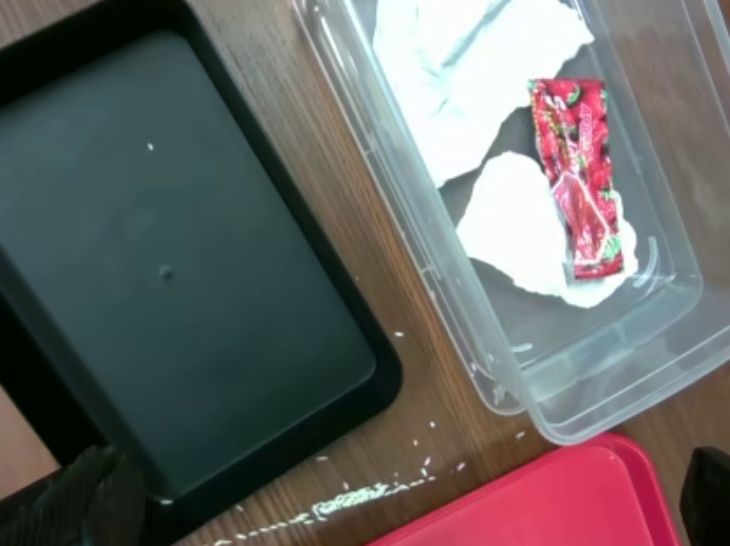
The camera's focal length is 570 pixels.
Query: After a 50 centimetres push forward along its pointing axis, is the end effector still shy of the black tray at (70, 179)? (yes/no)
Result: No.
Query: For the black tray at (70, 179), what's the left/right correction for the gripper?
Result: Left: 19.9 centimetres.
